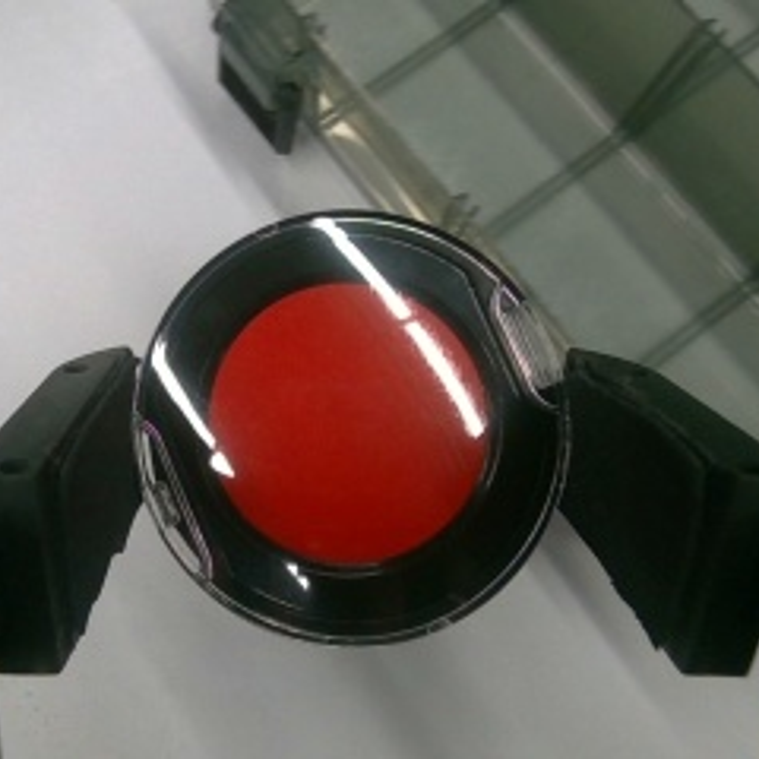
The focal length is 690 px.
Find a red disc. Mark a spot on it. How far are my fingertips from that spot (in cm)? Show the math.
Where the fingertips would meet: at (346, 432), depth ≈ 11.2 cm
Red disc: at (346, 396), depth ≈ 8.6 cm
Forward = object depth − fingertip depth = 8.6 − 11.2 = -2.6 cm
Right of the fingertips ≈ -0.2 cm
Down from the fingertips ≈ -0.6 cm
Distance = √(forward² + right² + down²) = √((-2.6)² + (-0.2)² + (-0.6)²) = 2.7 cm
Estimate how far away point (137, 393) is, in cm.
8.8
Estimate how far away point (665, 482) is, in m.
0.07
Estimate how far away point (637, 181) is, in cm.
16.9
